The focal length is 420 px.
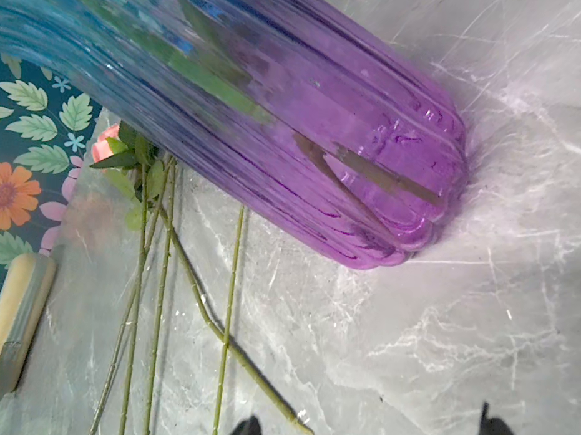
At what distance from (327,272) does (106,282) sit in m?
0.35

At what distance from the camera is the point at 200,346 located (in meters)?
0.35

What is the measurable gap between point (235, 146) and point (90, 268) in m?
0.50

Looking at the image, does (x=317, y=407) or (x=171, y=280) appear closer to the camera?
(x=317, y=407)

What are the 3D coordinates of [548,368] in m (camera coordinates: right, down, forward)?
(0.104, 0.057, 0.156)

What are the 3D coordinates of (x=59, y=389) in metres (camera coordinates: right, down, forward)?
(-0.250, 0.180, 0.534)

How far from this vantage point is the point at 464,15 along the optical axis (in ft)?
0.80

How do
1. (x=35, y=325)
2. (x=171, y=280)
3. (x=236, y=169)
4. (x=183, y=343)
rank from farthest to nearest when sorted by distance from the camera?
(x=35, y=325)
(x=171, y=280)
(x=183, y=343)
(x=236, y=169)

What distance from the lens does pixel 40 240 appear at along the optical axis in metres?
0.82

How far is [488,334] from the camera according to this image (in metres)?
0.18

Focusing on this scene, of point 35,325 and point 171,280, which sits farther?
point 35,325

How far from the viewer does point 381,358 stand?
0.22 m

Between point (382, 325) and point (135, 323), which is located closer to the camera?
point (382, 325)

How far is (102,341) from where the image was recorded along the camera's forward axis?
1.607 ft

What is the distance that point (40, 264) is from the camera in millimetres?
676

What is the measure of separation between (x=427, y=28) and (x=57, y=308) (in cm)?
58.7

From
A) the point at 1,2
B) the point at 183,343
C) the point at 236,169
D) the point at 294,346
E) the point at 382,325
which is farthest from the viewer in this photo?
the point at 183,343

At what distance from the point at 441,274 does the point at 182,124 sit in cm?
13.7

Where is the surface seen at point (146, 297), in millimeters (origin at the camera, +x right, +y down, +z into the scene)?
(-133, 72, 443)

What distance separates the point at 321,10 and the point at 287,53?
2.4 cm

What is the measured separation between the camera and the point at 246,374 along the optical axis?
0.30 meters

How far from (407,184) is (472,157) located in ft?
0.19

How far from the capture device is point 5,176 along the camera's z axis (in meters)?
0.80
